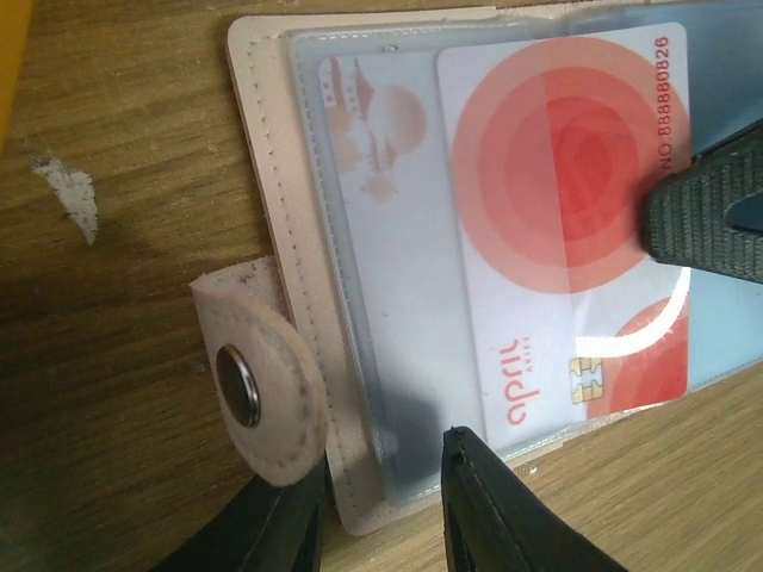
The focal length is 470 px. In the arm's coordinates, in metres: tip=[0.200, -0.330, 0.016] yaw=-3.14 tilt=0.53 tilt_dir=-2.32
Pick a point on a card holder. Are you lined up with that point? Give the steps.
Card holder: pixel (268, 155)
Spot straight below the gripper: (380, 455)
Error right in the picture: about -0.021 m
Error up in the picture: about 0.060 m
Picture right, in the arm's axes = (cos(yaw), sin(yaw)) = (cos(-3.14), sin(-3.14)) = (-1.000, -0.002)
Picture up, in the arm's axes = (-sin(yaw), cos(yaw)) = (0.002, -1.000)
Move = error right * picture right + error up * picture up = -0.021 * (-1.000, -0.002) + 0.060 * (0.002, -1.000) = (0.021, -0.060) m
New position = tip + move = (0.200, -0.330) + (0.021, -0.060) = (0.221, -0.390) m
Distance to move = sqrt(0.021^2 + (-0.060)^2) = 0.064 m
Lined up (within 0.02 m)? 0.064 >= 0.02, so no
